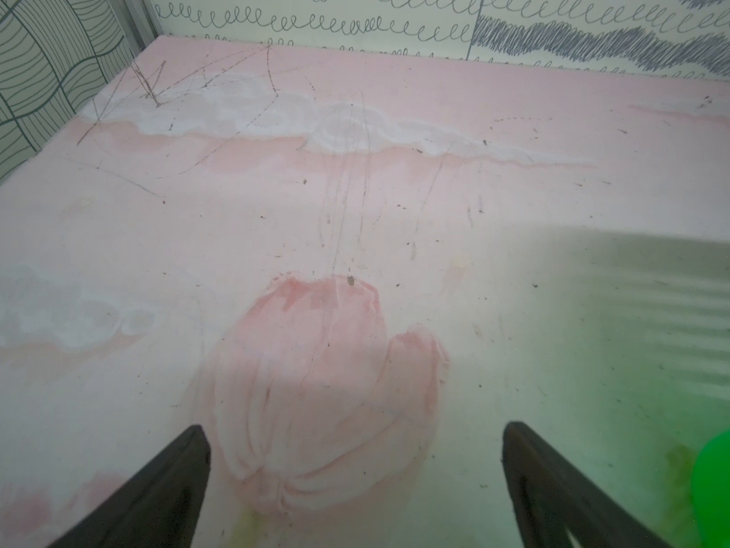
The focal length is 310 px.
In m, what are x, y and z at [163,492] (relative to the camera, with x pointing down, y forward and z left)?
(0.049, 0.073, 0.048)

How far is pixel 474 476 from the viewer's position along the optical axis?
131mm

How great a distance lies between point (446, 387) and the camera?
0.15 m

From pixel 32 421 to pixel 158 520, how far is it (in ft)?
0.38

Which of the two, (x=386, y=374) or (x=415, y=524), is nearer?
(x=415, y=524)

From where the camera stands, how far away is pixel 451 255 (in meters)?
0.19

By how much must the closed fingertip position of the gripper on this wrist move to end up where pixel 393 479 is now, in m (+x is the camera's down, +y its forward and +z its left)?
(0.031, 0.033, -0.015)

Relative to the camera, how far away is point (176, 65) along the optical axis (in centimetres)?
30.5

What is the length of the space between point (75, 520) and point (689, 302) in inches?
12.34

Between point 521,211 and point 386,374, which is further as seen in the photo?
point 521,211

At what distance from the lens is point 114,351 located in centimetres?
15.1

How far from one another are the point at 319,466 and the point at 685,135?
0.38 metres

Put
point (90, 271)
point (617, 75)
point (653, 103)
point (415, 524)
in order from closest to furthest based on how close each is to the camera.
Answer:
point (415, 524)
point (90, 271)
point (653, 103)
point (617, 75)

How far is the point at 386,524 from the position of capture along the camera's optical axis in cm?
12.2

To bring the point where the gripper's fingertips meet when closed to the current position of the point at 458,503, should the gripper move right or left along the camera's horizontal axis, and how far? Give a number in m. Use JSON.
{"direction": "right", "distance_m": 0.040}

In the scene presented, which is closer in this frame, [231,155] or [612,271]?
[612,271]

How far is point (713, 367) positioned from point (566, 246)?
8.6 centimetres

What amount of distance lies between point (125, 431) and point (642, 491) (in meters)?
0.22

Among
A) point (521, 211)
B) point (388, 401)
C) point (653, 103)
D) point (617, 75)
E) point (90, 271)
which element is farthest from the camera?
point (617, 75)

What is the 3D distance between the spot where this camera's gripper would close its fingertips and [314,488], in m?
0.05

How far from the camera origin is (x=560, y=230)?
0.21 m

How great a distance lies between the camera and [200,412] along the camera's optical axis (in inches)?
5.47

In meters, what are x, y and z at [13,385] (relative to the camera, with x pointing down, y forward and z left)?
(0.049, 0.141, 0.167)

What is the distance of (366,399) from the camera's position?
145mm

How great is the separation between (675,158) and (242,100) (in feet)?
1.22

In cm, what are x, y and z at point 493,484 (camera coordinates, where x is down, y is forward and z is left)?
(8.1, 13.0, -5.3)

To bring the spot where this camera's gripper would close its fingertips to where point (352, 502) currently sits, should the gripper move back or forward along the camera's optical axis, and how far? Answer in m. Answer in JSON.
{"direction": "forward", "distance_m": 0.028}
